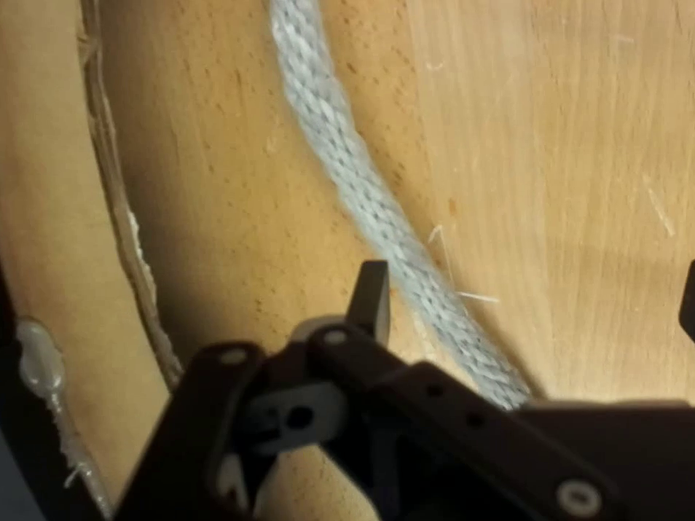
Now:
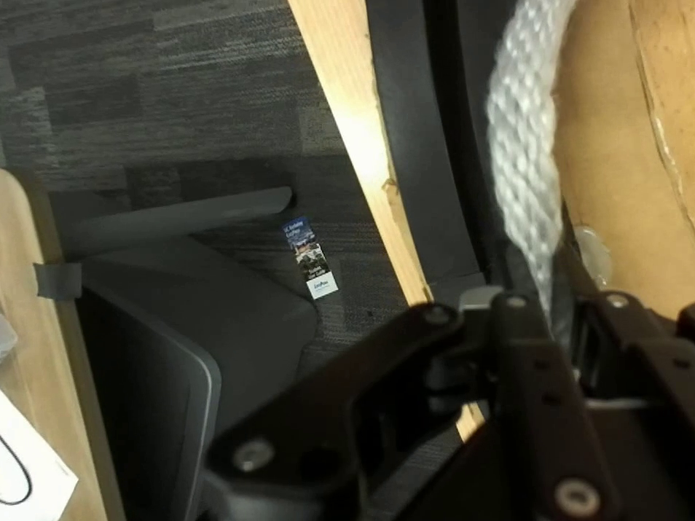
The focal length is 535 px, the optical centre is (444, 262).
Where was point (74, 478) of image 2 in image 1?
out of view
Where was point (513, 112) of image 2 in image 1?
out of view
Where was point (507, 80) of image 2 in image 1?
out of view
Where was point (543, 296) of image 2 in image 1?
moved
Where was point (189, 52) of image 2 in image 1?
out of view
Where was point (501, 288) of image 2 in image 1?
on the gripper
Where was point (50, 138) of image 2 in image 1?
out of view
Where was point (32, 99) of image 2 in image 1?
out of view
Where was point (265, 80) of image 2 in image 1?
out of view
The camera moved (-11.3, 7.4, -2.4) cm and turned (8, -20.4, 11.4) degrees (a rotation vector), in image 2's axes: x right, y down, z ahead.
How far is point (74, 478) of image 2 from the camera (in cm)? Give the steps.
Match in image 1: out of view, so can't triangulate
Depth by eye ≈ 59.4 cm
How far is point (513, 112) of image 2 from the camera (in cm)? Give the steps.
Match in image 1: out of view, so can't triangulate
Depth by eye ≈ 15.4 cm
